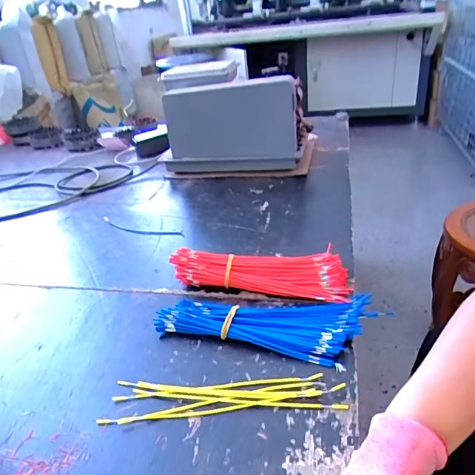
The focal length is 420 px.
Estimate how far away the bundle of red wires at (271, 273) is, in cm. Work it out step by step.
Endpoints: (175, 277), (347, 271)
Actual span ≈ 25.1 cm
Apparent span = √((347 - 175)² + (277 - 271)²) = 172 px
Distance = focal length · actual span / apparent span = 420 · 25.1 / 172 = 61.3 cm
